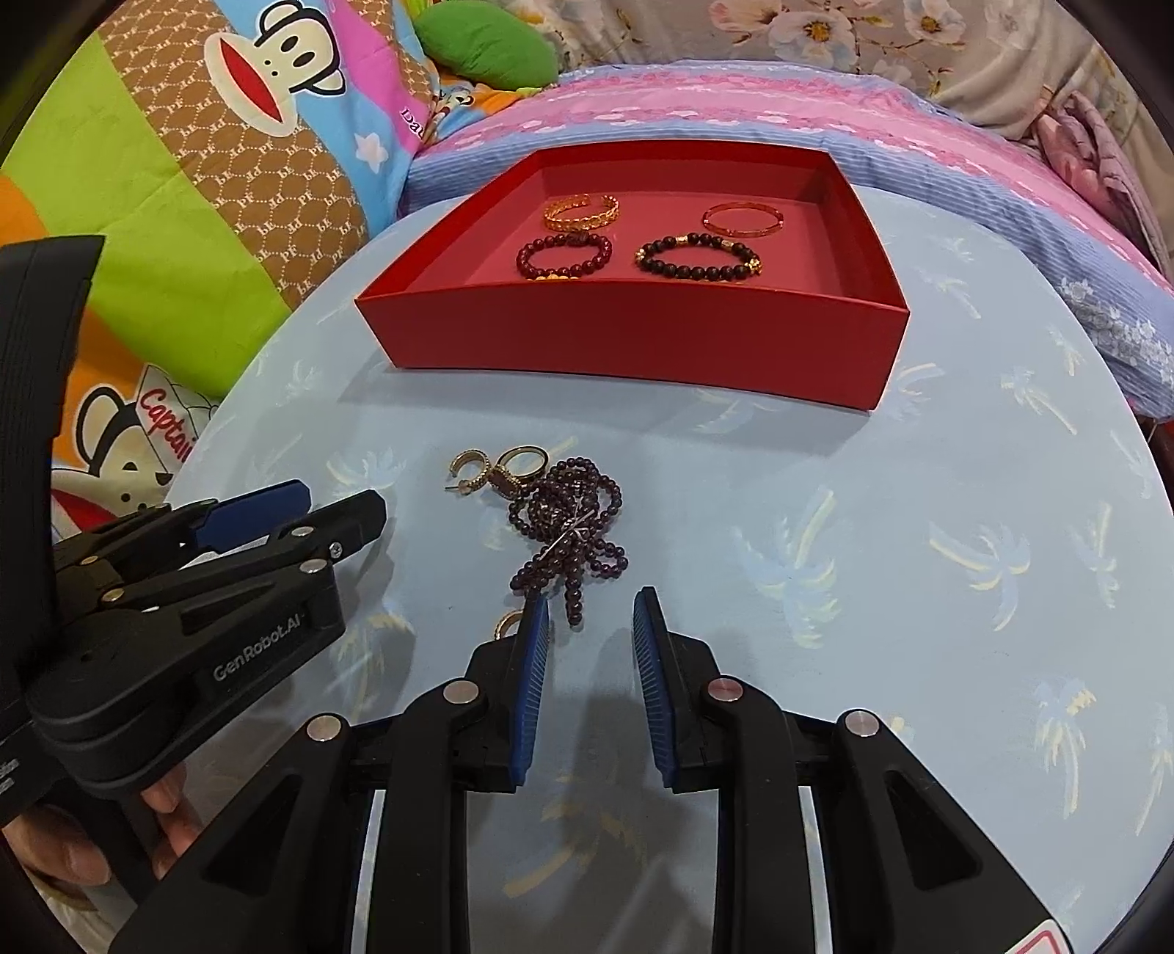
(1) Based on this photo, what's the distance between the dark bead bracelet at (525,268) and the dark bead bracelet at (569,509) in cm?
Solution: ~17.9 cm
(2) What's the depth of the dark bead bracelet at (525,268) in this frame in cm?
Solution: ~25.7 cm
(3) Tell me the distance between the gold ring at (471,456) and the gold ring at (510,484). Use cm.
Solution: ~2.7 cm
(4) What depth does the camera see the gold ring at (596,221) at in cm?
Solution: ~28.3 cm
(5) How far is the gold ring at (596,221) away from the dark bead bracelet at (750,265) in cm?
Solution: ~12.5 cm
